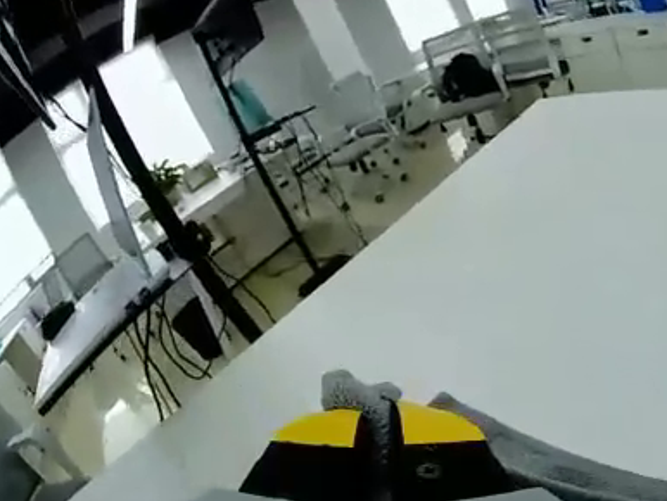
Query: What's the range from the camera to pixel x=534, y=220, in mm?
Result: I'd estimate 361 millimeters.
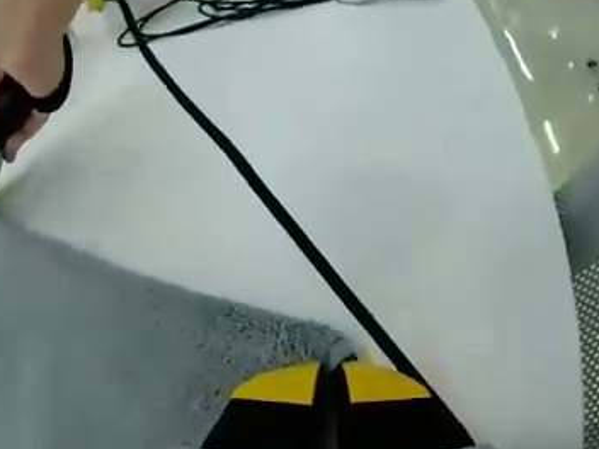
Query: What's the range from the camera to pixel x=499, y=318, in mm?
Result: I'd estimate 129 millimeters.
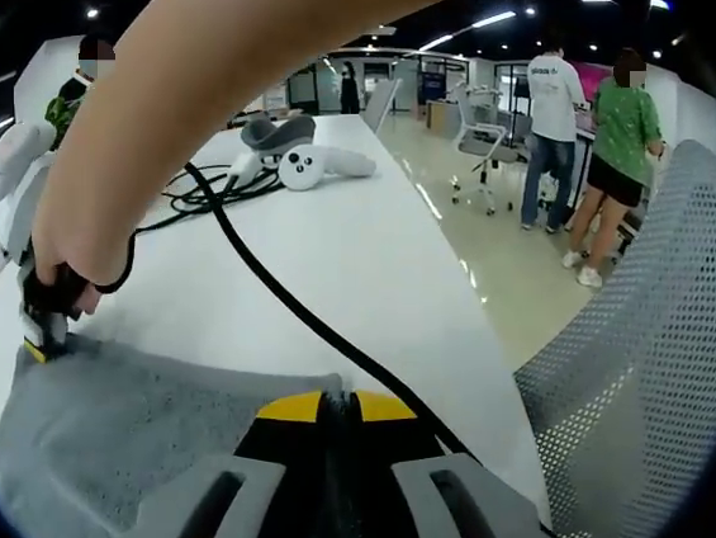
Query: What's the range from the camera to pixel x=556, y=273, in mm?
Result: I'd estimate 1493 millimeters.
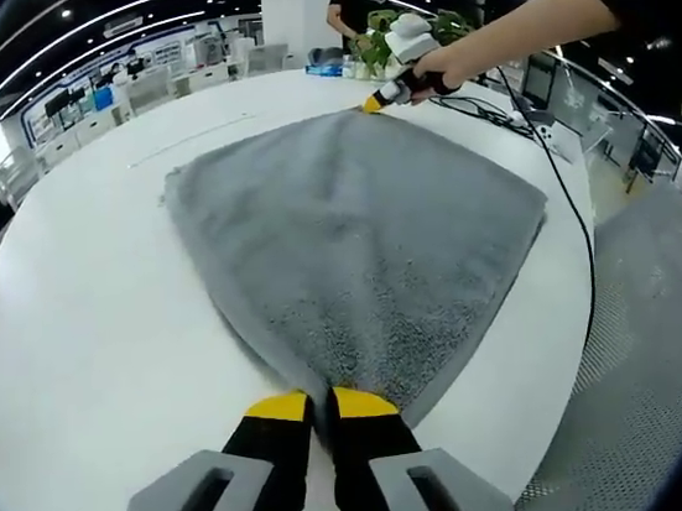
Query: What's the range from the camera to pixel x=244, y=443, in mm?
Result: I'd estimate 62 millimeters.
